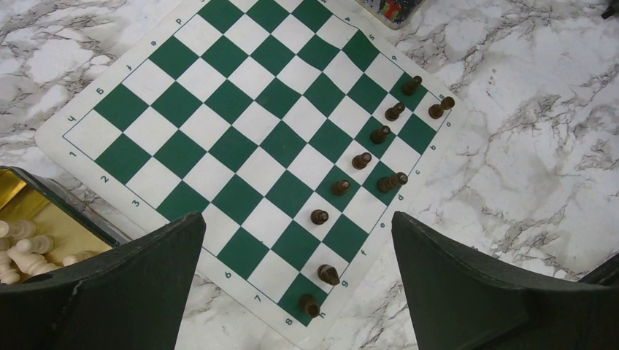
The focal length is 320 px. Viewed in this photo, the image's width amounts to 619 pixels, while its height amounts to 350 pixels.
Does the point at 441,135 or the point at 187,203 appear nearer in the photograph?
the point at 187,203

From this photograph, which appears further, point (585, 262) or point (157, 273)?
point (585, 262)

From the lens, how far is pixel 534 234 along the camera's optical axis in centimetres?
37.3

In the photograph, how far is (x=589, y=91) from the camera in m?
0.431

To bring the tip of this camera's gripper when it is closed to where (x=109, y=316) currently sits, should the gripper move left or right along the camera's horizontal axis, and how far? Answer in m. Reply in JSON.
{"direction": "left", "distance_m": 0.044}

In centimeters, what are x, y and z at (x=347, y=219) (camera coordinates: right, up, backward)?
(3.6, -4.3, -33.3)

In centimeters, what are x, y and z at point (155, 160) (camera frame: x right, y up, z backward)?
(-15.3, 1.8, -30.8)

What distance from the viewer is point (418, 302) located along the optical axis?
0.374 ft

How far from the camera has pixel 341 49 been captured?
1.204ft

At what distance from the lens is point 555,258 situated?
0.373m

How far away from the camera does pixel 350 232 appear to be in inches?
13.02

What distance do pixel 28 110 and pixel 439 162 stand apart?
1.395ft

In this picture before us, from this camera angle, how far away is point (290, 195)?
326 millimetres

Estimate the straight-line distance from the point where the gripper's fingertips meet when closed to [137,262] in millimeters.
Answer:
73

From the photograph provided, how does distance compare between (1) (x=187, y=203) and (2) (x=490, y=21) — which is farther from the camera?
(2) (x=490, y=21)

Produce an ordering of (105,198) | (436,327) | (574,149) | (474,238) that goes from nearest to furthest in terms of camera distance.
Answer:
(436,327)
(105,198)
(474,238)
(574,149)

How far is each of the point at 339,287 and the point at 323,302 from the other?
2.1cm

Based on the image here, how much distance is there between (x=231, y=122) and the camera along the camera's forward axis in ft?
1.078

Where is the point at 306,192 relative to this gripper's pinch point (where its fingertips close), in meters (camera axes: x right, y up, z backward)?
(0.002, 0.004, -0.181)

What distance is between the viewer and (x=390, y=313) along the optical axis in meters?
0.325

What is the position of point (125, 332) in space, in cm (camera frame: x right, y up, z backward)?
(-5.1, -4.2, -8.5)

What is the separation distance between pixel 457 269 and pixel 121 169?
312 mm

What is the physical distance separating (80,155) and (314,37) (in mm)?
272

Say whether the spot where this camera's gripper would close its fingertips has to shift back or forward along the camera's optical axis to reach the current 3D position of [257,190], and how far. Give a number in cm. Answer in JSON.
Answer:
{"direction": "forward", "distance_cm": 17.2}

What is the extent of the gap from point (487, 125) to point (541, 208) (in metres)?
0.121

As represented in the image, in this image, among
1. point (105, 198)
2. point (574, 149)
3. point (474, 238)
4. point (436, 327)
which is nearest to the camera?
point (436, 327)

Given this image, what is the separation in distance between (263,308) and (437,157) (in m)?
0.252
